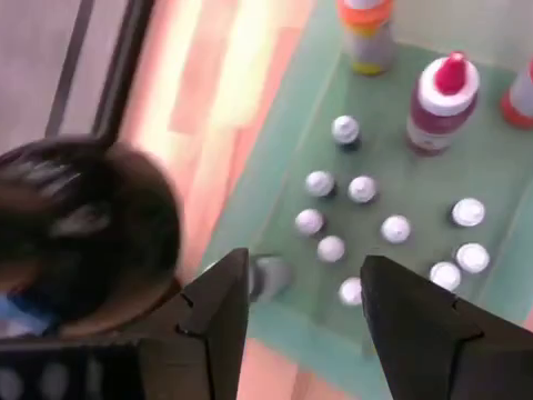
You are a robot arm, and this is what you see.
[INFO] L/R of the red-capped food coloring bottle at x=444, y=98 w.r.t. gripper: right
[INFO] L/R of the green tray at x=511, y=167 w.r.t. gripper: right
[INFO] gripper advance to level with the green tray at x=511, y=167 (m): 0.150
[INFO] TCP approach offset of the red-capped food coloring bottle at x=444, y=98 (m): 0.088
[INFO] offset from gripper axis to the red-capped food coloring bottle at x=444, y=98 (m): right: 0.073; up: 0.044
